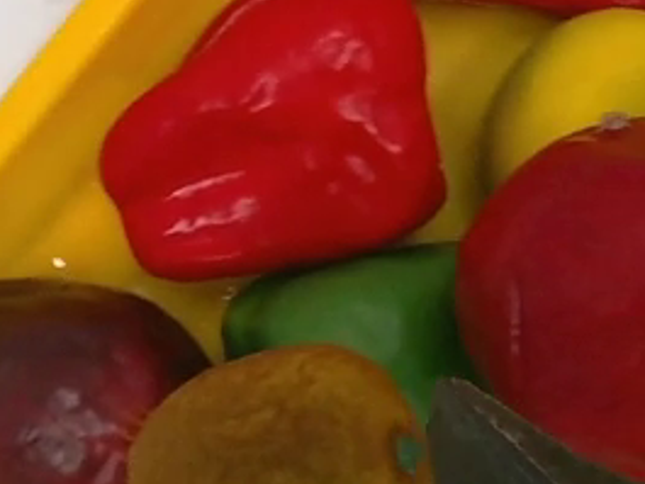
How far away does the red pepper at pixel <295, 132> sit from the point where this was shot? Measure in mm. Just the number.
229
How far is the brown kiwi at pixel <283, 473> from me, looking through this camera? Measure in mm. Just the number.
176
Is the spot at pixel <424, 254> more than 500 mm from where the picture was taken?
Nope
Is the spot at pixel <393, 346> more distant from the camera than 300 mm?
Nope
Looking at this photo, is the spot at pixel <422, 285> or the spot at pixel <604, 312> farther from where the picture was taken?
spot at pixel <422, 285>
